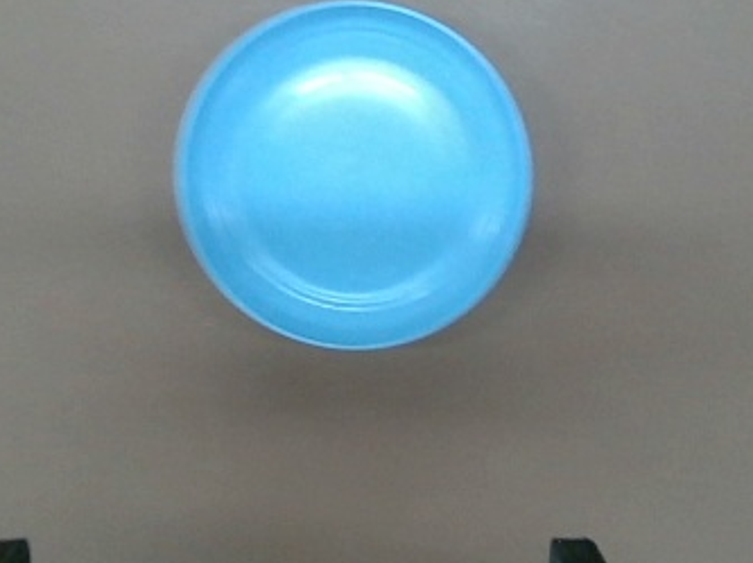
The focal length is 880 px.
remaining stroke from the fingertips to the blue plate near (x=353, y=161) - 35.4 centimetres.
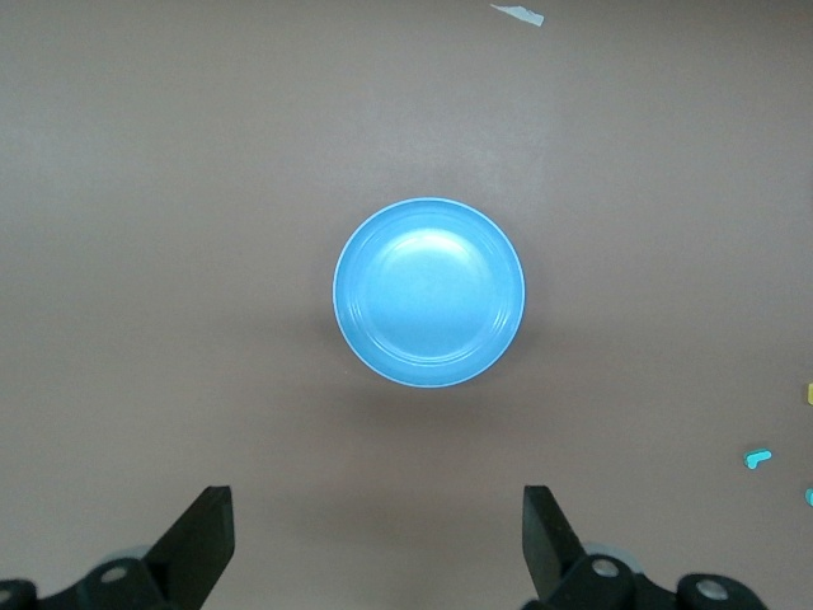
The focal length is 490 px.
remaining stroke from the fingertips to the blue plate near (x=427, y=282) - 36.9 centimetres.
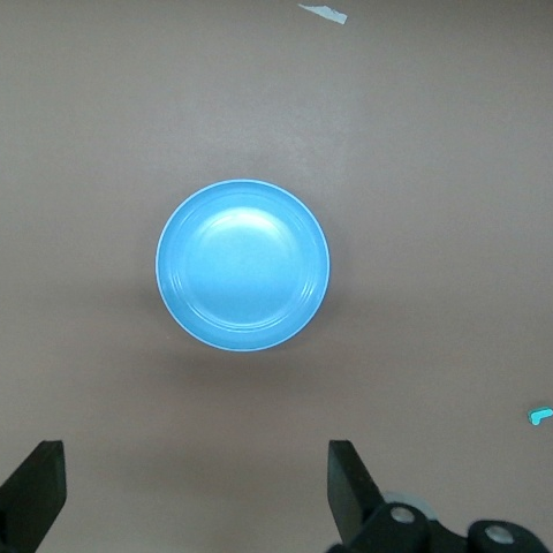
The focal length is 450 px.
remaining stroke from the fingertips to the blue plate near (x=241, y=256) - 37.0 centimetres.
